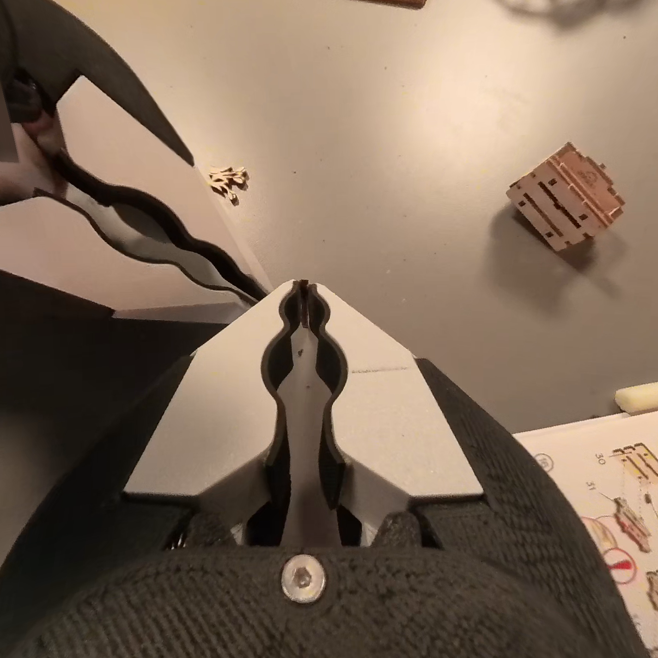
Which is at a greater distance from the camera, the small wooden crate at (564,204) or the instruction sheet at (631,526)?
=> small wooden crate
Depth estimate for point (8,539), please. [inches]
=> 5.7
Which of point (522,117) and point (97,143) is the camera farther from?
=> point (522,117)
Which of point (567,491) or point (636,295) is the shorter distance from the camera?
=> point (567,491)
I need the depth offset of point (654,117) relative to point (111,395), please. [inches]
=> 1.3
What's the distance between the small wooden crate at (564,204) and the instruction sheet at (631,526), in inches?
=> 4.7
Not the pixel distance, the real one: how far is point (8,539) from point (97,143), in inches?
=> 6.2
